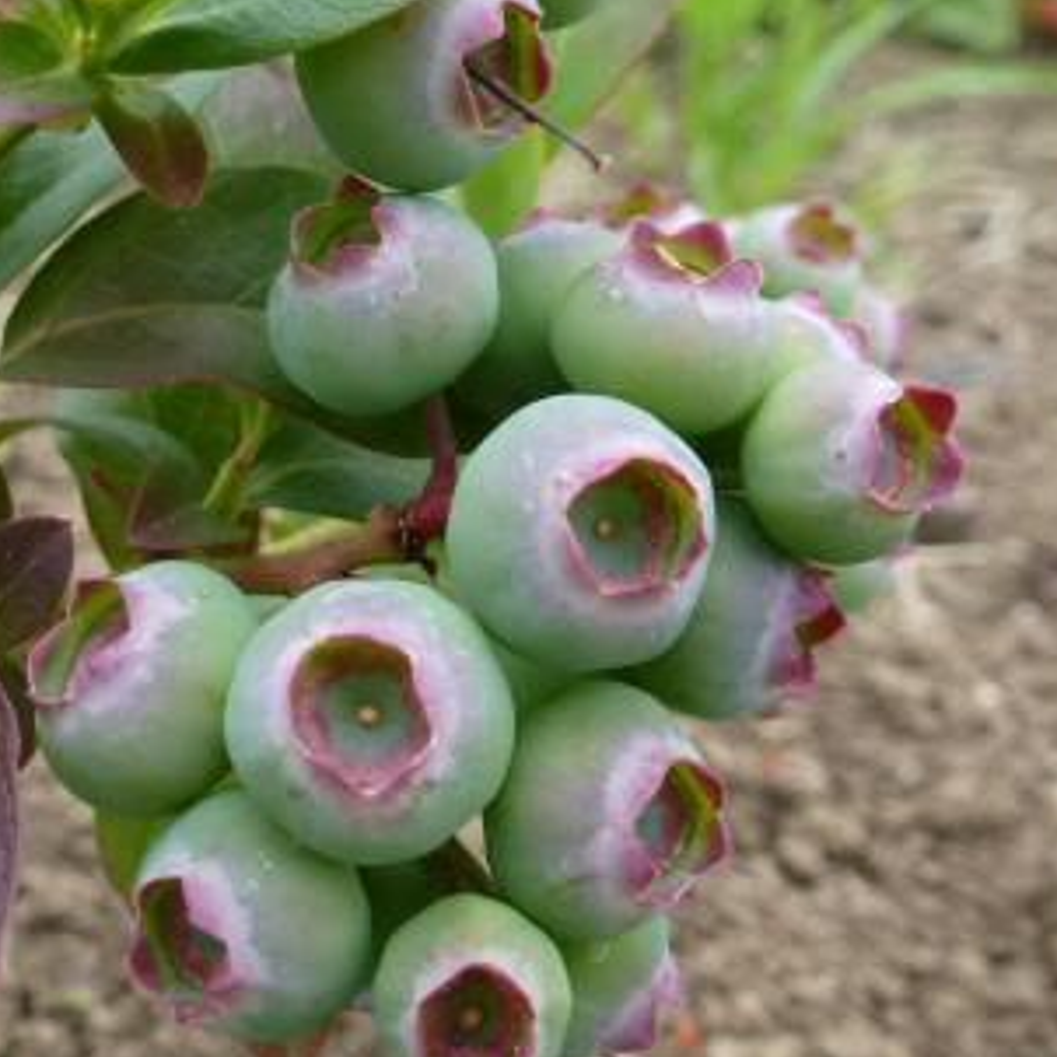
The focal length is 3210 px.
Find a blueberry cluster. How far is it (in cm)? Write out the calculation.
Location: (502, 631)
Edges: (201, 1016), (824, 211)
Span in the image = √((824 − 201)² + (1016 − 211)²) = 1018 px
Physical span ≈ 4.7 cm
Distance from the camera = focal length × physical span / span in the image = 3210 × 4.7 / 1018 = 14.8 cm
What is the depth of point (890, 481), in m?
0.150
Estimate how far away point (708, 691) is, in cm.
15.2
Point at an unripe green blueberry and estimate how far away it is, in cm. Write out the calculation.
Location: (369, 719)
Edges: (239, 666), (502, 775)
Span in the image = √((502 − 239)² + (775 − 666)²) = 285 px
Physical span ≈ 1.2 cm
Distance from the camera = focal length × physical span / span in the image = 3210 × 1.2 / 285 = 13.5 cm
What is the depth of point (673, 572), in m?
0.143
